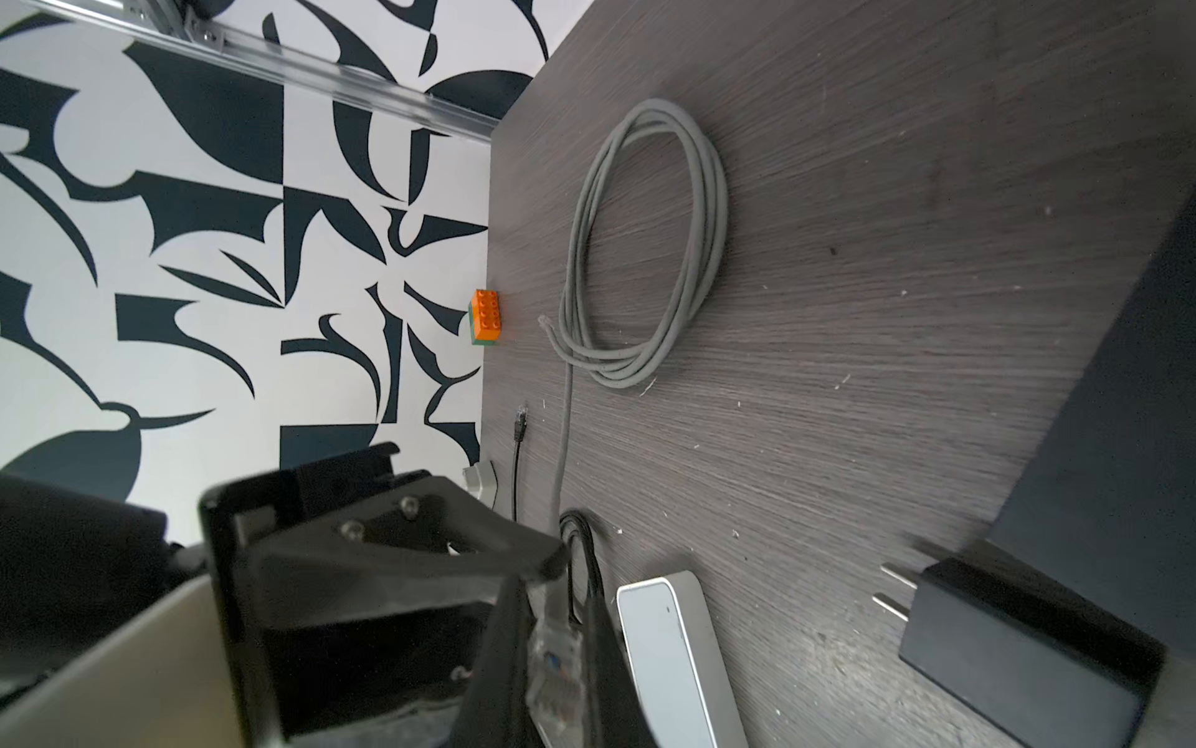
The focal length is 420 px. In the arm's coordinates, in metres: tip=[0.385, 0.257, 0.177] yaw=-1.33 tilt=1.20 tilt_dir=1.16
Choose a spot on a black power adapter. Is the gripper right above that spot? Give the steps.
Black power adapter: at (1022, 647)
Spot straight below the gripper: (926, 538)
Gap right in the image ≈ 0.032 m
Gap up in the image ≈ -0.020 m
Image right, in the arm's axes = (cos(yaw), sin(yaw)) = (cos(-1.33), sin(-1.33)) = (0.238, -0.971)
Image up, in the arm's axes = (-sin(yaw), cos(yaw)) = (0.971, 0.238)
Move = gap right · image right + gap up · image up = 0.032 · (0.238, -0.971) + (-0.020) · (0.971, 0.238) = (-0.012, -0.036) m
Target = tip + move = (0.385, 0.257) + (-0.012, -0.036) = (0.373, 0.221) m
Distance to move = √((-0.012)² + (-0.036)²) = 0.038 m
Lined up (within 0.02 m)? 0.038 ≥ 0.02, so no
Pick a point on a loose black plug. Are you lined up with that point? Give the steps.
Loose black plug: at (521, 424)
Spot straight below the gripper: (926, 538)
Gap right in the image ≈ -0.410 m
Gap up in the image ≈ 0.054 m
Image right, in the arm's axes = (cos(yaw), sin(yaw)) = (cos(-1.33), sin(-1.33)) = (0.238, -0.971)
Image up, in the arm's axes = (-sin(yaw), cos(yaw)) = (0.971, 0.238)
Move = gap right · image right + gap up · image up = -0.410 · (0.238, -0.971) + 0.054 · (0.971, 0.238) = (-0.045, 0.411) m
Target = tip + move = (0.385, 0.257) + (-0.045, 0.411) = (0.340, 0.668) m
Distance to move = √((-0.045)² + 0.411²) = 0.413 m
Lined up (within 0.02 m)? 0.413 ≥ 0.02, so no
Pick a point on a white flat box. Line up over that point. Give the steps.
White flat box: at (673, 661)
Spot straight below the gripper: (926, 538)
Gap right in the image ≈ -0.129 m
Gap up in the image ≈ -0.090 m
Image right, in the arm's axes = (cos(yaw), sin(yaw)) = (cos(-1.33), sin(-1.33)) = (0.238, -0.971)
Image up, in the arm's axes = (-sin(yaw), cos(yaw)) = (0.971, 0.238)
Move = gap right · image right + gap up · image up = -0.129 · (0.238, -0.971) + (-0.090) · (0.971, 0.238) = (-0.118, 0.104) m
Target = tip + move = (0.385, 0.257) + (-0.118, 0.104) = (0.267, 0.361) m
Distance to move = √((-0.118)² + 0.104²) = 0.157 m
Lined up before the move (within 0.02 m)? 0.157 ≥ 0.02, so no
